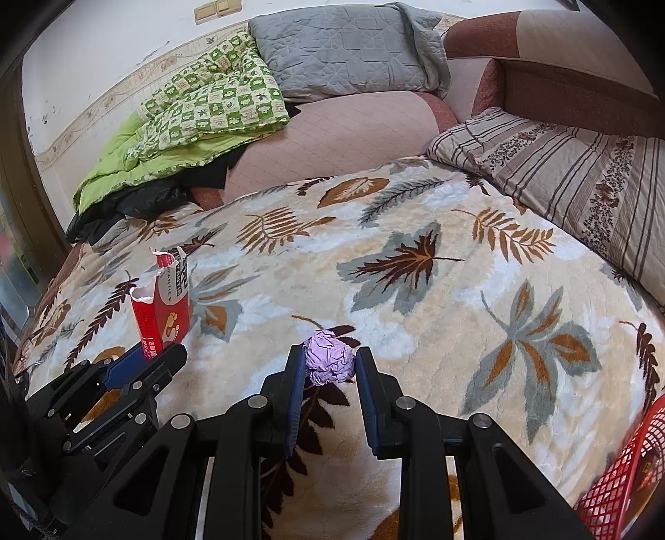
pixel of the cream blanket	<416, 233>
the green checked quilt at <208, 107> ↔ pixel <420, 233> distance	59.2 cm
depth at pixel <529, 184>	33.4 cm
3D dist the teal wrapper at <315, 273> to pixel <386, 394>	Can't see any teal wrapper
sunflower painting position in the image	Can't see any sunflower painting
